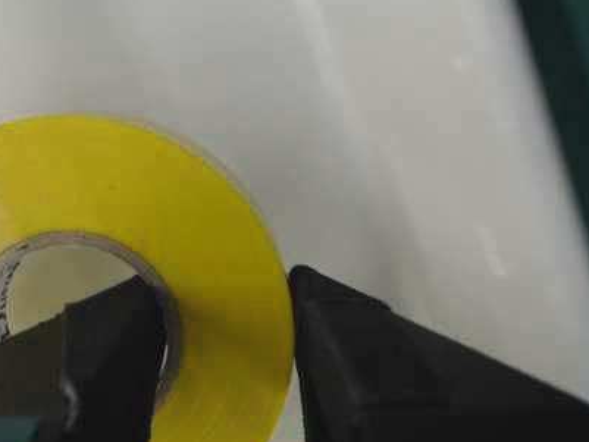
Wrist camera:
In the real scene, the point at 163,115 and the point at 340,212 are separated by four centimetres, point to point.
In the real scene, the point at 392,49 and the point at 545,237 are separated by five centimetres, point to point.
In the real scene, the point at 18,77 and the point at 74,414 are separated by twelve centimetres, point to point.
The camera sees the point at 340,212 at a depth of twenty-two centimetres.
